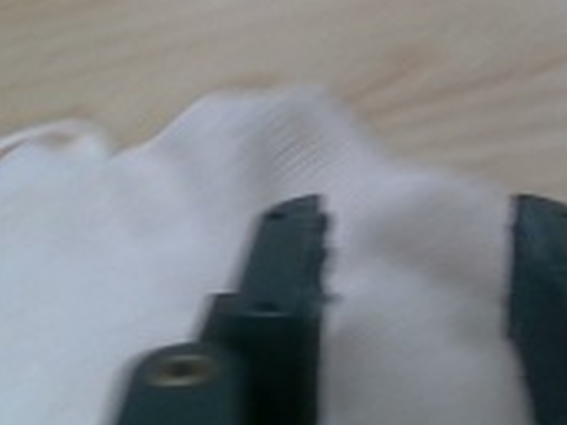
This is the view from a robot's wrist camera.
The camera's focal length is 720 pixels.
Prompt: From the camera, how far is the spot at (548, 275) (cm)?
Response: 7.8 cm.

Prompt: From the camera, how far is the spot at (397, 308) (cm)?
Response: 12.4 cm.

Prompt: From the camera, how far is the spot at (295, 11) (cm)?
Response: 16.9 cm.

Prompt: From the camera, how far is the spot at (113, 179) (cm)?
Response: 16.9 cm.

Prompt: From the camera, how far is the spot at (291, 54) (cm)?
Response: 16.3 cm.

